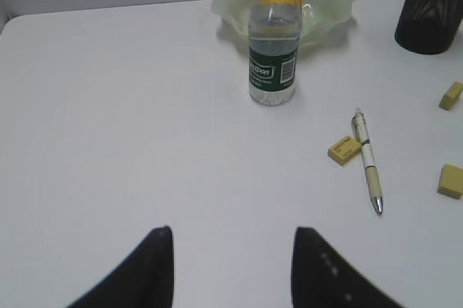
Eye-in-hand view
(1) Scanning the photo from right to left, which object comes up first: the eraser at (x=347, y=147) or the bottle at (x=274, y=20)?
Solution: the eraser
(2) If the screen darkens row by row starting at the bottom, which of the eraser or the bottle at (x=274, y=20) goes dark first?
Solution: the eraser
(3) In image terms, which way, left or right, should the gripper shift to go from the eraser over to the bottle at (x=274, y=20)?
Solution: left
